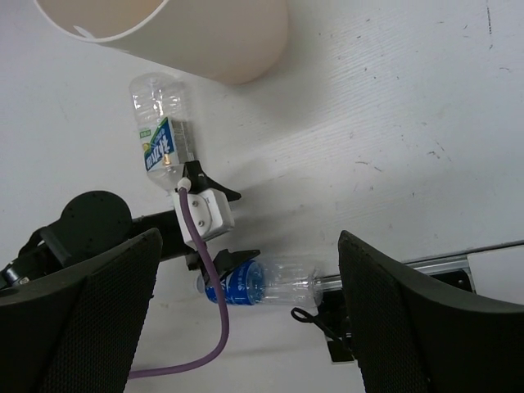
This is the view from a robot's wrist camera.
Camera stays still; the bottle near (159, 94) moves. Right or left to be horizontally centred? Right
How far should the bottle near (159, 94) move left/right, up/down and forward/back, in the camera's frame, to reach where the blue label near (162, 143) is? Right: 0.020 m, then down: 0.087 m, then back: 0.047 m
